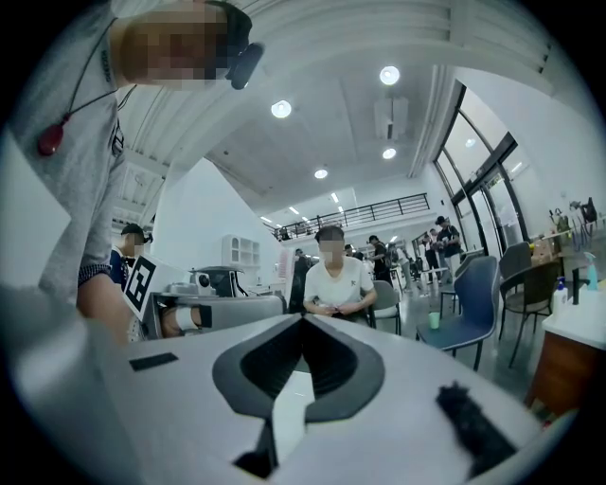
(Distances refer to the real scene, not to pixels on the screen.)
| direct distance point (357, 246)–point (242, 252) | 5.10 meters. |
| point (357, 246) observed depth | 6.45 meters. |
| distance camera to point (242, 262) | 3.02 meters. |
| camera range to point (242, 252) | 3.09 meters. |
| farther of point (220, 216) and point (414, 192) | Point (414, 192). |
